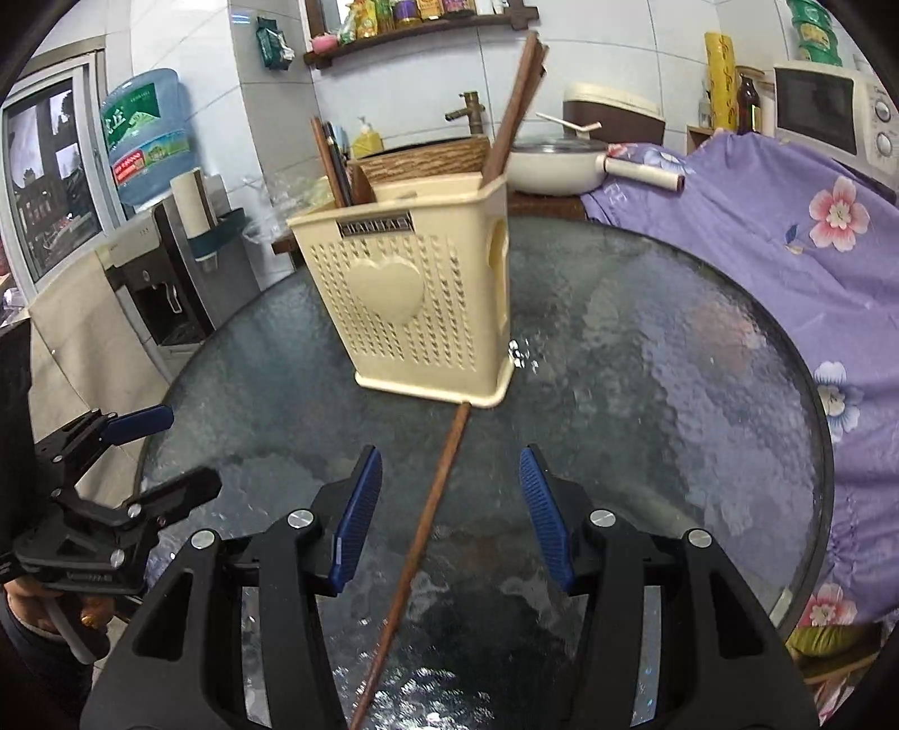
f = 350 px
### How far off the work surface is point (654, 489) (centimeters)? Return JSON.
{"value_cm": 0.0}

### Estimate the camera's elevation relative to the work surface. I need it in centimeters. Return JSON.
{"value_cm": 19.6}

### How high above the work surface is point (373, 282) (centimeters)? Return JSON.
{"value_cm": 10.8}

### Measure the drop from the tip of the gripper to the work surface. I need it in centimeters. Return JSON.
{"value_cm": 8.7}

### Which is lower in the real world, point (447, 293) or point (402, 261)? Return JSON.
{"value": "point (447, 293)"}

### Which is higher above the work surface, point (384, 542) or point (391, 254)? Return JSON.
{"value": "point (391, 254)"}

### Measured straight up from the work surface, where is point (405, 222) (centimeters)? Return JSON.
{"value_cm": 14.6}

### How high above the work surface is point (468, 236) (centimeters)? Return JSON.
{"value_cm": 13.6}

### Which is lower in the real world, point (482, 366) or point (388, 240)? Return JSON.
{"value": "point (482, 366)"}

